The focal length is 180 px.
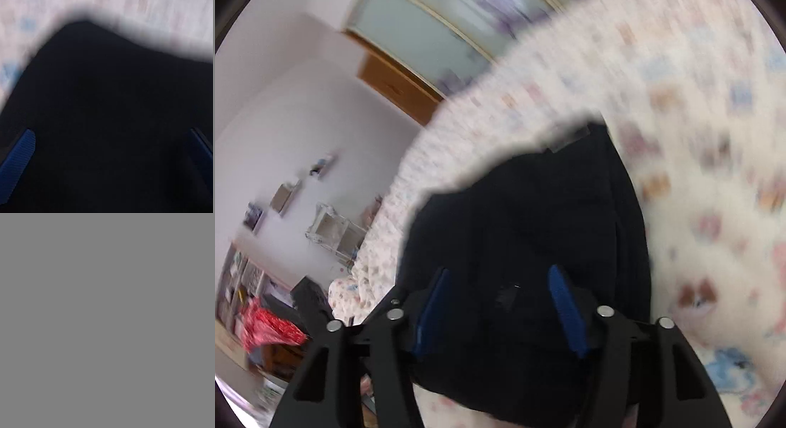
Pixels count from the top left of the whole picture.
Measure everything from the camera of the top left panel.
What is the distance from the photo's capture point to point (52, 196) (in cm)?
11.1

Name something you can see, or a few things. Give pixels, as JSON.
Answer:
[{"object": "black pants", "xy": [126, 108]}]

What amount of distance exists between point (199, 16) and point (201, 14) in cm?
4.9

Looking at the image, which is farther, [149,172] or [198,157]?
[149,172]

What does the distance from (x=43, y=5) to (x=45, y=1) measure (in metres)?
0.027

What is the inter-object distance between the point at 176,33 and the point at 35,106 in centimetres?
30.9

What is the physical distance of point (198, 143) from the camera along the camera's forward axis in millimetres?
99

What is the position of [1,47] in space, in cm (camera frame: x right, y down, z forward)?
(-14.5, -7.6, 21.1)

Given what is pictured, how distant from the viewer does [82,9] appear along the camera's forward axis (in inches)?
13.22

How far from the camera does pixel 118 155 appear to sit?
5.03 inches

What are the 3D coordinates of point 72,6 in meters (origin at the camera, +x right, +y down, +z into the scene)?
(-0.074, -0.207, 0.338)

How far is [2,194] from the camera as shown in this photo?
70mm

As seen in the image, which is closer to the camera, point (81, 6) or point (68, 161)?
point (68, 161)

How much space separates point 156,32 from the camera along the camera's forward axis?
316 mm

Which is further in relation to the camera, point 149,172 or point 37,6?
point 37,6

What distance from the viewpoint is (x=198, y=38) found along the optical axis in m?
0.339

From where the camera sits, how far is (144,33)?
0.306 metres

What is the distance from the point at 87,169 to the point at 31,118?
56 millimetres
